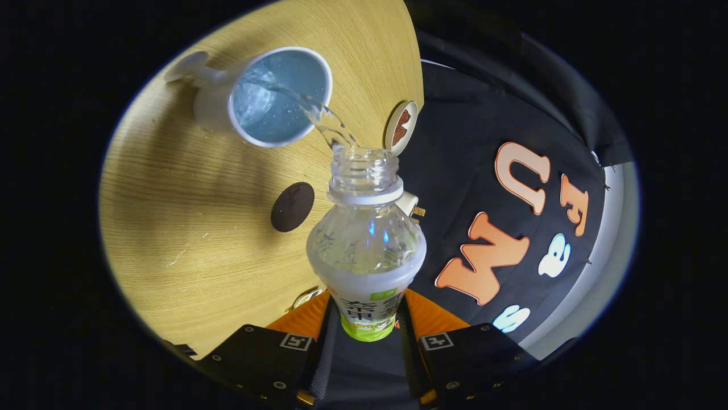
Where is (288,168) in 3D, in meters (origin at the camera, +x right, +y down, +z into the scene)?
(-0.119, -0.074, 0.247)

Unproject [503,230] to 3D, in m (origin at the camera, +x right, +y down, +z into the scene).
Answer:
(0.512, 0.079, 0.581)

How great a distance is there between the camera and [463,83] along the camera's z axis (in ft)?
2.039

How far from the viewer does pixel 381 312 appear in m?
0.102

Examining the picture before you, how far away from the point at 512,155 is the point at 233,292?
3.270 feet

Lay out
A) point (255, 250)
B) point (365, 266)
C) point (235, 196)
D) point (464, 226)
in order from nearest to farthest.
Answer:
point (365, 266)
point (235, 196)
point (255, 250)
point (464, 226)

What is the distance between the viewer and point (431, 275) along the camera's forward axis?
2.098 feet

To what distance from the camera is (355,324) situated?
0.122 meters

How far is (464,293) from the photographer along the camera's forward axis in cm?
60.1

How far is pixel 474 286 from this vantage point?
0.592 metres

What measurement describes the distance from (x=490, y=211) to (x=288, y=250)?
0.677 m

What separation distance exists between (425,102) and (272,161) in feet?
2.561

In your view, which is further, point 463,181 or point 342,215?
point 463,181

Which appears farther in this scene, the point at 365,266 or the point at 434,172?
the point at 434,172

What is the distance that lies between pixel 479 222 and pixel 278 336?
708mm

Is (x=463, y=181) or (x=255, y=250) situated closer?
(x=255, y=250)

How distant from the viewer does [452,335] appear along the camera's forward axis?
0.215 ft

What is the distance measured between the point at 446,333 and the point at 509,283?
2.535 feet

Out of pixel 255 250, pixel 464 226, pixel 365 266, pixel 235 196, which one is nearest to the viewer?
pixel 365 266

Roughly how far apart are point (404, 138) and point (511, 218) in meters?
0.532

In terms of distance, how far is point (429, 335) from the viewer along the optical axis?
6.9 centimetres

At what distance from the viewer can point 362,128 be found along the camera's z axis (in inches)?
15.00

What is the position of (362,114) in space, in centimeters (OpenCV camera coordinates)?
(-1.5, -24.0, 34.7)
